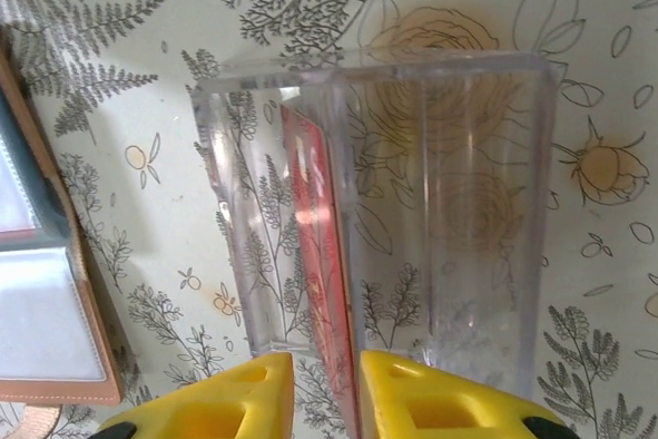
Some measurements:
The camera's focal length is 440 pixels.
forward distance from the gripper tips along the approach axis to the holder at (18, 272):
3 inches
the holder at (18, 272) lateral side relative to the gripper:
Left
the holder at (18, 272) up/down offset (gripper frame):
1 inch down
